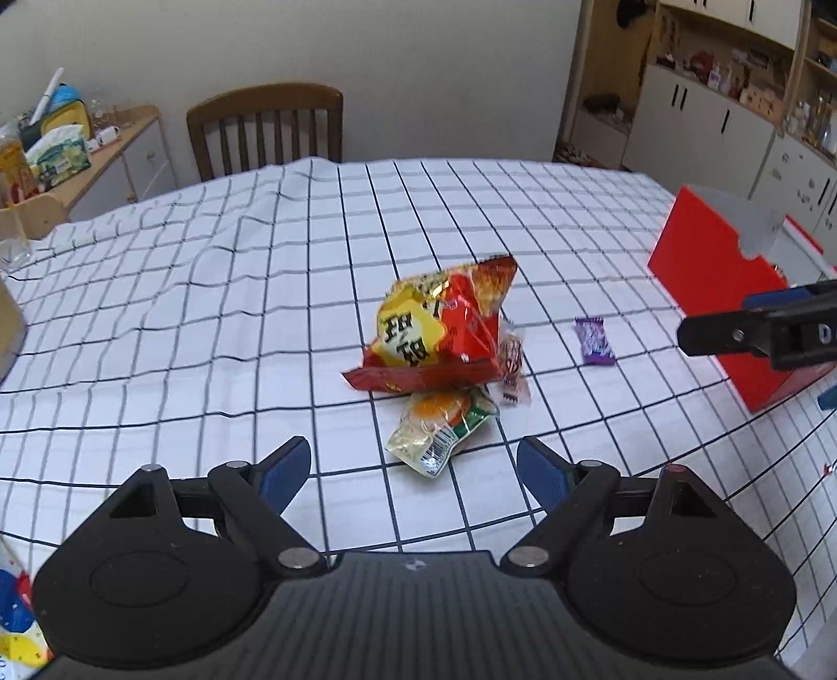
**Question:** In a depth visualization where nearer surfaces are drawn brighter, which would appear darker, the small green-and-orange foil sachet at (444, 426) or the purple foil candy at (594, 340)?
**Answer:** the purple foil candy

**Question:** The purple foil candy at (594, 340) is not as close as the dark grid to which side edge of the photo, right or left?
**Answer:** left

**Question:** If the dark grid and the purple foil candy at (594, 340) were packed in a box in reverse order from how the photo shows them, which side would the purple foil candy at (594, 340) be on, left or right?
**Answer:** left

**Question:** Assuming identical actual sizes, which would cover fewer pixels: the small green-and-orange foil sachet at (444, 426) or the purple foil candy at (594, 340)?
**Answer:** the purple foil candy

